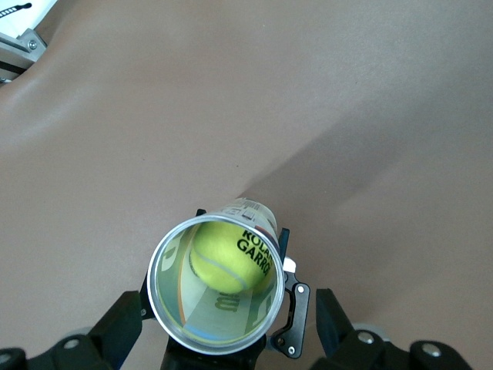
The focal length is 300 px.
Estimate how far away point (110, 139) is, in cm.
37.5
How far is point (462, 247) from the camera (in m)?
0.34
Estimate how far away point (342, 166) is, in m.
0.35
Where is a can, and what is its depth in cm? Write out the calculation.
Position in the image: (211, 321)
Edge pixels: (194, 217), (248, 345)
Size in pixels = √((248 - 194)² + (345 - 217)²) = 139 px
Physical size ≈ 7.4 cm
Distance from the camera = focal length × physical size / size in pixels = 300 × 7.4 / 139 = 16.0 cm
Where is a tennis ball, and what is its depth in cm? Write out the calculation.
Position in the image: (229, 258)
Edge pixels: (193, 241), (264, 276)
Size in pixels = √((264 - 193)² + (276 - 241)²) = 79 px
Physical size ≈ 4.9 cm
Distance from the camera = focal length × physical size / size in pixels = 300 × 4.9 / 79 = 18.6 cm
